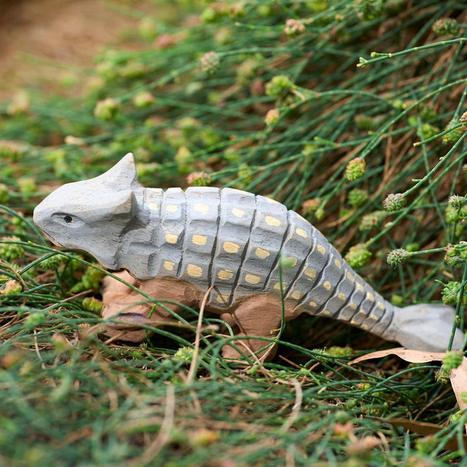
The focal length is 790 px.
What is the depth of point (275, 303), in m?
0.322
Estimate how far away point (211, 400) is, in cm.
28.4
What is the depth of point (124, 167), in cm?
31.8
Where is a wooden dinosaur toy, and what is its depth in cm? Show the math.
Position in the image: (224, 260)
Edge pixels: (41, 203), (461, 333)
Size in the image = sqrt((461 - 41)^2 + (333 - 203)^2) = 440 px
Physical size: about 17.5 cm
Depth = focal length * physical size / size in the image = 790 * 17.5 / 440 = 31.4 cm
